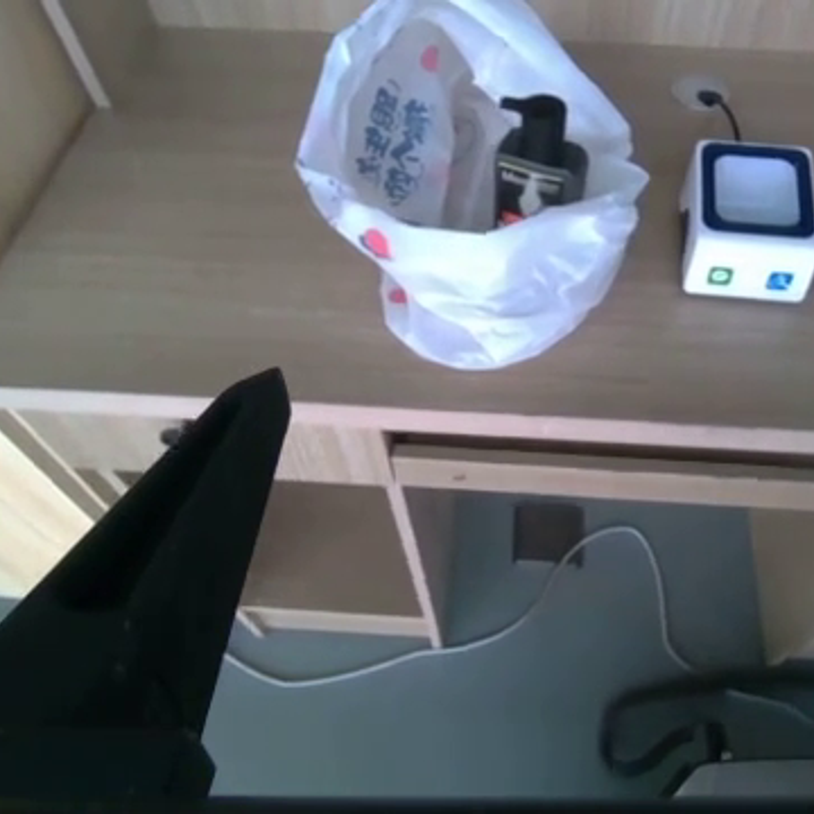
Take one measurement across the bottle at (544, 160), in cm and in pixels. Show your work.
Physical size ≈ 6.4 cm
Edges: (496, 160), (586, 160)
Apparent size = 586 − 496 = 90 px
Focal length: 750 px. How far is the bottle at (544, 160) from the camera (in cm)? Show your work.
Depth = focal length × physical size / apparent size = 750 × 6.4 / 90 = 53.3 cm
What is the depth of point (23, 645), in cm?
7.6
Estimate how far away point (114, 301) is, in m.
0.582
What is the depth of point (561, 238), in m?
0.495
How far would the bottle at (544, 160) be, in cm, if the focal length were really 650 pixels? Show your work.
Depth = focal length × physical size / apparent size = 650 × 6.4 / 90 = 46.2 cm
